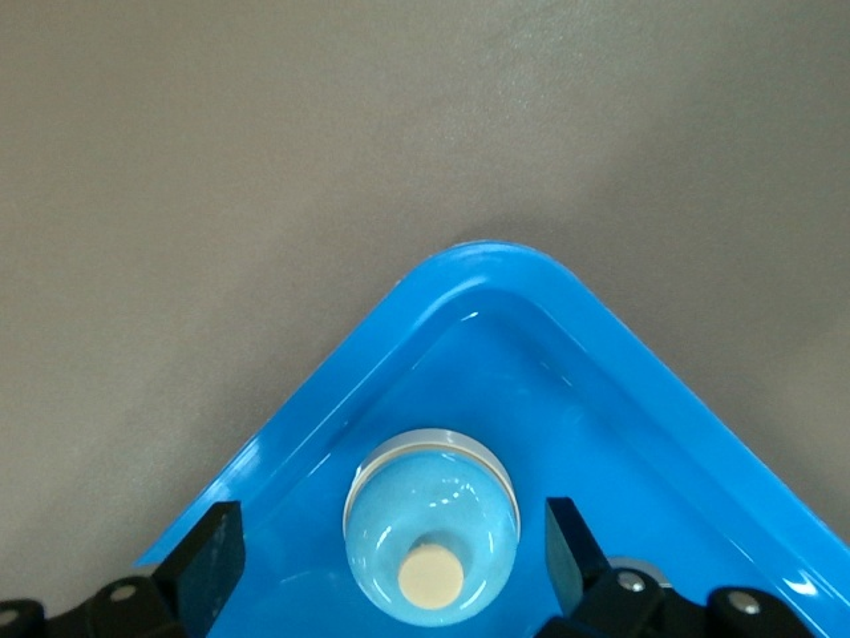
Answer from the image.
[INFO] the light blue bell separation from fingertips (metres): 0.015
